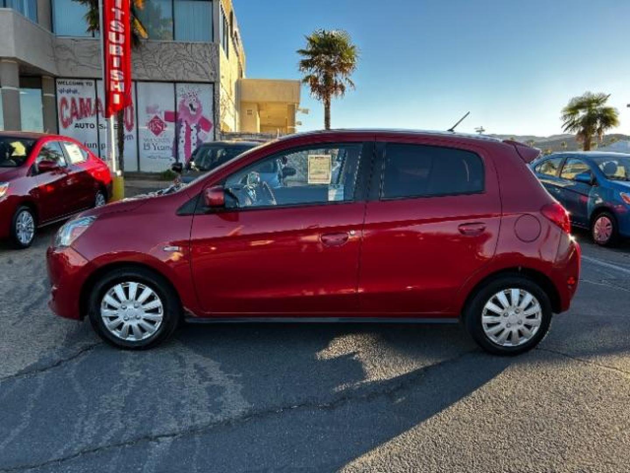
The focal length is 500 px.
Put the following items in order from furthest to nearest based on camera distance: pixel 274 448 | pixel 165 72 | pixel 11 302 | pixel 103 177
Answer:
pixel 165 72, pixel 103 177, pixel 11 302, pixel 274 448

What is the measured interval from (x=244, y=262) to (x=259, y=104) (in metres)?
28.6

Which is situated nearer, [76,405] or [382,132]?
[76,405]

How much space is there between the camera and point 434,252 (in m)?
3.66

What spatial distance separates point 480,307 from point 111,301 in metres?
2.81

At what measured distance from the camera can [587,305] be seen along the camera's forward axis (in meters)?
5.21

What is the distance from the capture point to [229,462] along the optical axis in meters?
2.59

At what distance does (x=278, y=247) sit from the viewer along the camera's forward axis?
3619 mm

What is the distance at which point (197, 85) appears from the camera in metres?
19.2

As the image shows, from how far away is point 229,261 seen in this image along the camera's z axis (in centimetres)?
366

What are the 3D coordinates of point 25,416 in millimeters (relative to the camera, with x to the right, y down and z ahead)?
(-1726, 1072, 2955)

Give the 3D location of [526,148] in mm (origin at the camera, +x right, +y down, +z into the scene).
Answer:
(1673, -699, 3934)

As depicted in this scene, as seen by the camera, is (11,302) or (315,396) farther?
(11,302)

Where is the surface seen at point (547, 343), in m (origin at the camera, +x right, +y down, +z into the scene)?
(1.96, 0.90, 4.19)

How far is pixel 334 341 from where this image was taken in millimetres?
4145

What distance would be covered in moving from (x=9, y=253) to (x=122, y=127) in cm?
1219

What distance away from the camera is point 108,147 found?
11.3 metres

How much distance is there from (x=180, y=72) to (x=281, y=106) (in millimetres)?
12970

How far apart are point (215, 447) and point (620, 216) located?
7966 millimetres

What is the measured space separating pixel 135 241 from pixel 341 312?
5.32 feet

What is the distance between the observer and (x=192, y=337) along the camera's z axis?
4191 millimetres

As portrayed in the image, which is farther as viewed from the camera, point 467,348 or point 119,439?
point 467,348

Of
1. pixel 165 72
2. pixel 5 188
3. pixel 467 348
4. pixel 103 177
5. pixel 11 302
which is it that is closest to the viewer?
pixel 467 348
